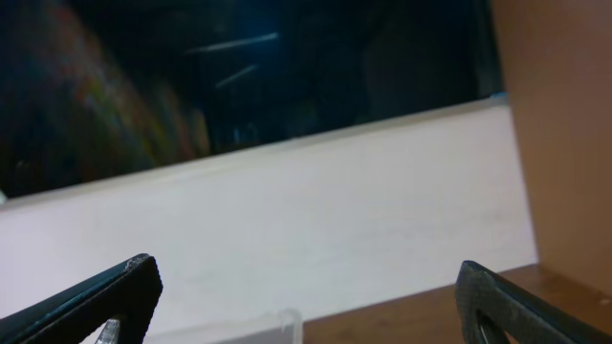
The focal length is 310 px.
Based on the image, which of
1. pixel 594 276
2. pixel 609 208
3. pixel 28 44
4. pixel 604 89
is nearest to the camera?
pixel 604 89

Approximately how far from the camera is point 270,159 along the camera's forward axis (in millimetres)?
615

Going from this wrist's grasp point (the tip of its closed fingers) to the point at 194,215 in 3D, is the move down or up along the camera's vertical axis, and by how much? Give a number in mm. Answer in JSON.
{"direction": "down", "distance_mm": 53}

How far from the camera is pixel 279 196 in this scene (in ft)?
2.032

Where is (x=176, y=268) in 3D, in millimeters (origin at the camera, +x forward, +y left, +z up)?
(608, 249, -191)

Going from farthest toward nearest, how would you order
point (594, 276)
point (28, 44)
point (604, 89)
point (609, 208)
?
point (28, 44) > point (594, 276) > point (609, 208) > point (604, 89)

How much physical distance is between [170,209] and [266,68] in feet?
1.138

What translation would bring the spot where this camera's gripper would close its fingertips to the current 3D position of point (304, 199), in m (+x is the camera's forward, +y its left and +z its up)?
(0.530, -0.003, -0.022)

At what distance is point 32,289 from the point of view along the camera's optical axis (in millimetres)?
592

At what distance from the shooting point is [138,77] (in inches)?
25.20

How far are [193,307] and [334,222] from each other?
32.8 centimetres

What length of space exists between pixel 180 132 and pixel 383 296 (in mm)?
551

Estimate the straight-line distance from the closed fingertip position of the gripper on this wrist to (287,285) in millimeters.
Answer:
571

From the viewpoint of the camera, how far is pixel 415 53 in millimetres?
666

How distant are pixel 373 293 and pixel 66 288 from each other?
2.003ft

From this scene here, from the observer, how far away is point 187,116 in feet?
2.123

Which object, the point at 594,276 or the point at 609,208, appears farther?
the point at 594,276

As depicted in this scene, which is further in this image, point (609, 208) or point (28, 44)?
point (28, 44)

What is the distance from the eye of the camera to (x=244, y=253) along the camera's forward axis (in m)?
0.617

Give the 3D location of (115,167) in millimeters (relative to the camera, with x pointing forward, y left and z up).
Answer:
(638, 389, 6)

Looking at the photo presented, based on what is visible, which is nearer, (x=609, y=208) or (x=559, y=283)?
(x=609, y=208)

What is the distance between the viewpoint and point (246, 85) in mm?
652

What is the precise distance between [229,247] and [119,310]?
0.557 m

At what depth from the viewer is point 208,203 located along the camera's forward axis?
60.7 cm

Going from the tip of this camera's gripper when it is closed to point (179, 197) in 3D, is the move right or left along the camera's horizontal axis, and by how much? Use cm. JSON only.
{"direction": "left", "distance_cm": 24.0}

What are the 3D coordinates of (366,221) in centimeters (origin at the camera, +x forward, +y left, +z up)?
(64.1, -13.1, -10.4)

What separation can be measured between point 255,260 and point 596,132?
2.076 feet
